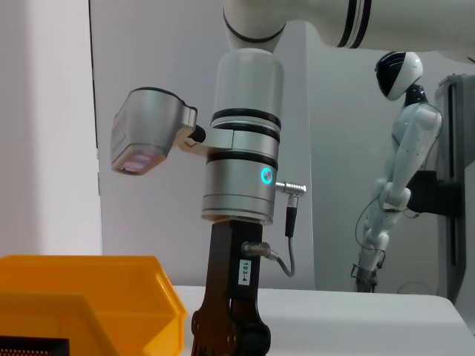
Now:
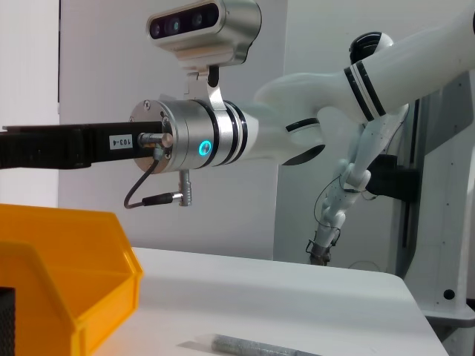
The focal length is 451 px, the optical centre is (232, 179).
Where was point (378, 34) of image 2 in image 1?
[403, 52]
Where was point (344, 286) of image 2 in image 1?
[390, 313]
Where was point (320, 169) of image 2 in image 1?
[358, 190]
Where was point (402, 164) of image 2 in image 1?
[442, 178]
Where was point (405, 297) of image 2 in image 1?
[457, 321]
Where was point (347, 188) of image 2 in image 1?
[387, 207]
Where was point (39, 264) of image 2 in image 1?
[89, 313]
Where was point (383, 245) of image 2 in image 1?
[432, 263]
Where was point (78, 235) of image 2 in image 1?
[123, 280]
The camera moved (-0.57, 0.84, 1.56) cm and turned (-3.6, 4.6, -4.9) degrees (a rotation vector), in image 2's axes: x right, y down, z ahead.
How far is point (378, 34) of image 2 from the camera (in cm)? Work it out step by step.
Match in image 1: (403, 52)
Lens distortion: small
Without the rotation = (403, 52) rotated by (3.6, -4.6, 4.9) degrees = (377, 38)
Parallax in y = 38 - 34 = 4 px, too small to triangulate
Estimated depth ≈ 195.8 cm
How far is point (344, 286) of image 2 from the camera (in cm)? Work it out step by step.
Match in image 1: (390, 313)
Lens distortion: small
Without the rotation = (390, 313) rotated by (3.6, -4.6, 4.9) degrees = (338, 291)
Parallax in x = 338 - 344 = -6 px, too small to triangulate
Estimated depth ≈ 62.0 cm
